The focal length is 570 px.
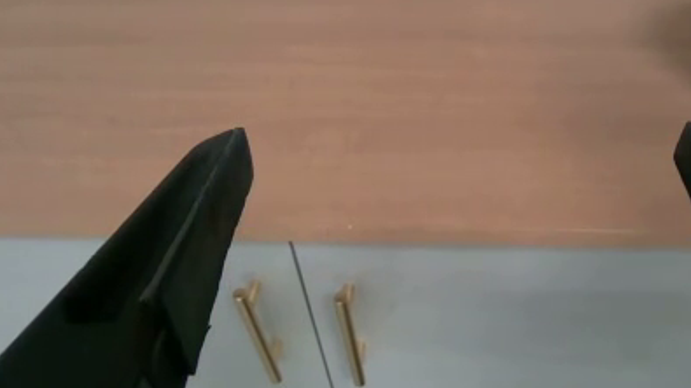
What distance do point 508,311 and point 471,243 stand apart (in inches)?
4.13

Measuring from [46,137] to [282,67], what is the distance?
0.215 m

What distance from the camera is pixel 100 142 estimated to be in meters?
0.517

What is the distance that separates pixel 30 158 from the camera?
513 millimetres

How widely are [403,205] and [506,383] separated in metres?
0.282

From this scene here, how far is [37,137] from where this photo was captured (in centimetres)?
53.3

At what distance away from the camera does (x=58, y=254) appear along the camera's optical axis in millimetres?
459

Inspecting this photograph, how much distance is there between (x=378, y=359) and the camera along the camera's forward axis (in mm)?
558

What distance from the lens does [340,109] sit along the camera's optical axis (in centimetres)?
51.0

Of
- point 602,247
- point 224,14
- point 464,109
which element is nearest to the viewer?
point 602,247

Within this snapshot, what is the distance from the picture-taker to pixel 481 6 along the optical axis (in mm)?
610

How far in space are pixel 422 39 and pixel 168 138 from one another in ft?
0.865

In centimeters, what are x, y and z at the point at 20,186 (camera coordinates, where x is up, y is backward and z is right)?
(0.7, -49.1, -25.7)

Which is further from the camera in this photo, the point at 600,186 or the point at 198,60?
the point at 198,60

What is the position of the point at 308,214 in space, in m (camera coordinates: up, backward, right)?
(-0.015, -0.427, -0.025)

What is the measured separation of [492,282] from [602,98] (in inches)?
7.86

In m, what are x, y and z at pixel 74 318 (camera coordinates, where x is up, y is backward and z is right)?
(-0.017, -0.086, -0.038)

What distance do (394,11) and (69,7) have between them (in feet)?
1.260

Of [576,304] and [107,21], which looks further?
[107,21]

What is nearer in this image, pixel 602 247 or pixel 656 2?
pixel 602 247

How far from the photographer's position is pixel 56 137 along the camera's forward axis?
53.0cm

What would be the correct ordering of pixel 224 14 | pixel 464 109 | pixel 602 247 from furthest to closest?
pixel 224 14
pixel 464 109
pixel 602 247

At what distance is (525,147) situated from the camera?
447 millimetres
